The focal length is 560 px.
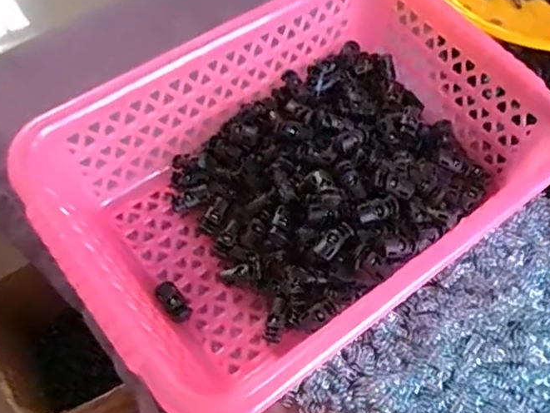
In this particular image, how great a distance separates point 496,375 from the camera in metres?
0.32

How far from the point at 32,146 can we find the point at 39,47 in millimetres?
166

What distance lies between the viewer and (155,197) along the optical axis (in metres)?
0.41

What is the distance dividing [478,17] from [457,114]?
12.2 centimetres

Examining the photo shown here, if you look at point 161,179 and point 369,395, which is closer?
point 369,395

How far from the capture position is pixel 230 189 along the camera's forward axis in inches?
15.46

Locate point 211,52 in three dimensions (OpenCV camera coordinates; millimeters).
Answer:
(-41, -101, 385)

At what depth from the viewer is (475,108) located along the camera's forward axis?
0.40m

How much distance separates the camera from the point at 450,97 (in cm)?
41.8

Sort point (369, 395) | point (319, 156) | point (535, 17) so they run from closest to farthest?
point (369, 395), point (319, 156), point (535, 17)

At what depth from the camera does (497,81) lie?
0.38 m

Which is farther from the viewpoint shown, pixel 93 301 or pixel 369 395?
pixel 369 395

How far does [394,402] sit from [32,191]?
9.57 inches

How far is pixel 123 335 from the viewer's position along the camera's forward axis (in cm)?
28.0

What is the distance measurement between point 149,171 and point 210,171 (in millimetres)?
45

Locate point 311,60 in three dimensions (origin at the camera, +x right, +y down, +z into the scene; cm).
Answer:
(3.0, -11.2, 44.3)

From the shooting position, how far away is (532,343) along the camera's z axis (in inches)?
12.84

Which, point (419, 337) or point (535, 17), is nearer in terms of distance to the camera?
point (419, 337)

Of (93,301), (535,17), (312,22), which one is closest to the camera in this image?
(93,301)

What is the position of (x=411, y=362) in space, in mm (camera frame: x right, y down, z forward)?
(84, 96, 331)

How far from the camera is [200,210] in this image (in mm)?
394

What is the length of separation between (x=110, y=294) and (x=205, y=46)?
178 millimetres

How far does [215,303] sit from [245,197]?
7.5 centimetres
